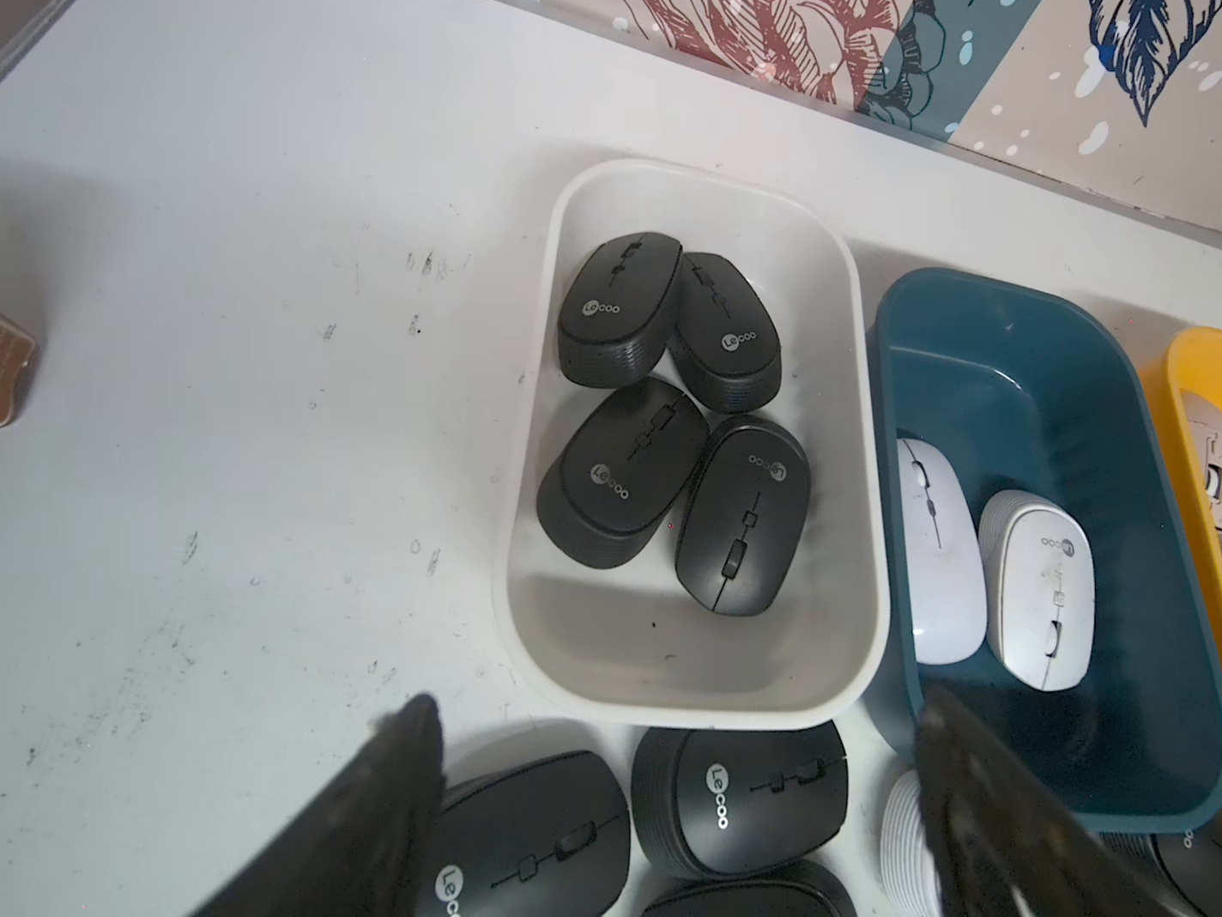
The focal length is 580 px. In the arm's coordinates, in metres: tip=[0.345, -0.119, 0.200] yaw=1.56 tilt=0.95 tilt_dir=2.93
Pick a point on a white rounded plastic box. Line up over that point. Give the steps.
White rounded plastic box: pixel (620, 646)
Going straight down, the gripper lands at: (582, 703)
Gap right in the image ≈ 0.023 m
Gap up in the image ≈ 0.021 m
Image right, in the arm's axes = (cos(yaw), sin(yaw)) = (cos(1.56), sin(1.56)) = (0.011, 1.000)
Image up, in the arm's axes = (-sin(yaw), cos(yaw)) = (-1.000, 0.011)
Move = gap right × image right + gap up × image up = 0.023 × (0.011, 1.000) + 0.021 × (-1.000, 0.011) = (-0.021, 0.023) m
Target = tip + move = (0.345, -0.119) + (-0.021, 0.023) = (0.324, -0.096) m
Length of the move = √((-0.021)² + 0.023²) = 0.031 m
Lined up before moving (within 0.02 m)? 0.031 ≥ 0.02, so no
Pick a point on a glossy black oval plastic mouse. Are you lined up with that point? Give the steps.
Glossy black oval plastic mouse: pixel (620, 310)
Going straight down, the gripper lands at: (582, 703)
Gap right in the image ≈ 0.010 m
Gap up in the image ≈ 0.166 m
Image right, in the arm's axes = (cos(yaw), sin(yaw)) = (cos(1.56), sin(1.56)) = (0.011, 1.000)
Image up, in the arm's axes = (-sin(yaw), cos(yaw)) = (-1.000, 0.011)
Move = gap right × image right + gap up × image up = 0.010 × (0.011, 1.000) + 0.166 × (-1.000, 0.011) = (-0.166, 0.012) m
Target = tip + move = (0.345, -0.119) + (-0.166, 0.012) = (0.179, -0.107) m
Length of the move = √((-0.166)² + 0.012²) = 0.166 m
Lined up (within 0.02 m)? 0.166 ≥ 0.02, so no
